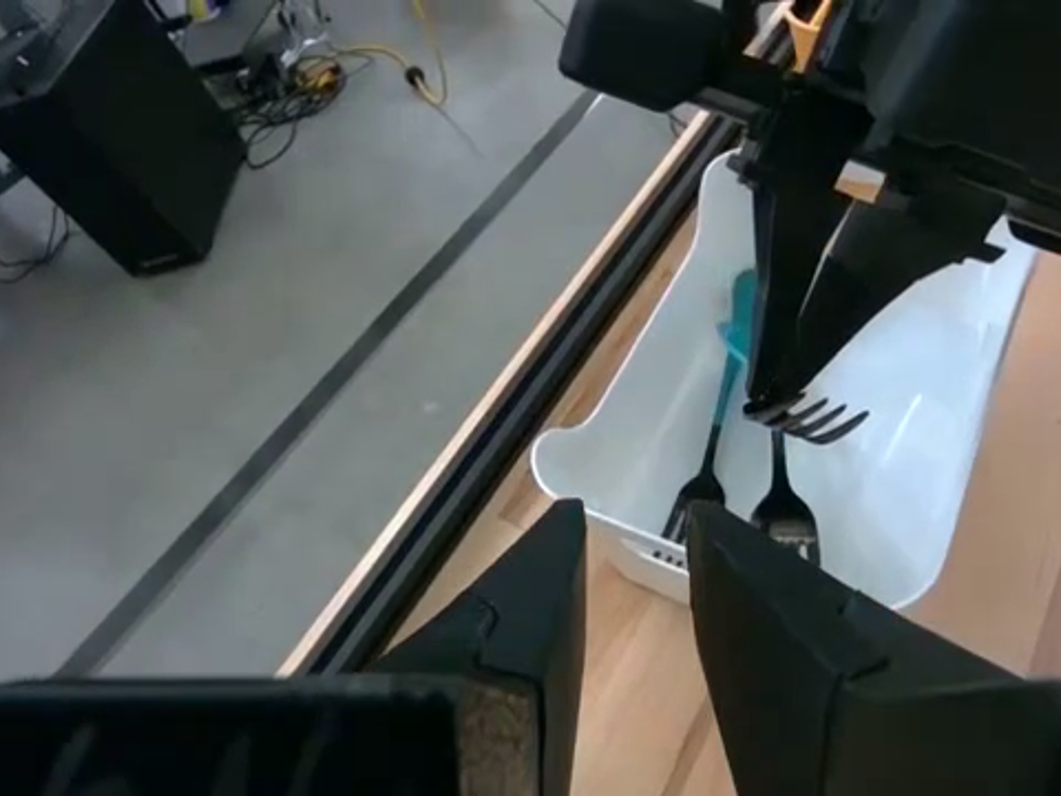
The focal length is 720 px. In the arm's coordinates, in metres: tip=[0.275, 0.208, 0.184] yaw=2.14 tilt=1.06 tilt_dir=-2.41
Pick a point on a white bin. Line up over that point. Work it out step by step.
White bin: pixel (883, 483)
Spot straight below the gripper: (750, 784)
Gap right in the image: about 0.072 m
Gap up in the image: about 0.109 m
Image right, in the arm's axes = (cos(yaw), sin(yaw)) = (cos(2.14), sin(2.14)) = (-0.539, 0.842)
Image up, in the arm's axes = (-sin(yaw), cos(yaw)) = (-0.842, -0.539)
Move = gap right * image right + gap up * image up = 0.072 * (-0.539, 0.842) + 0.109 * (-0.842, -0.539) = (-0.131, 0.002) m
New position = tip + move = (0.275, 0.208) + (-0.131, 0.002) = (0.144, 0.210) m
Distance to move = sqrt((-0.131)^2 + 0.002^2) = 0.131 m
Lined up to begin with (within 0.02 m)? 0.131 >= 0.02, so no
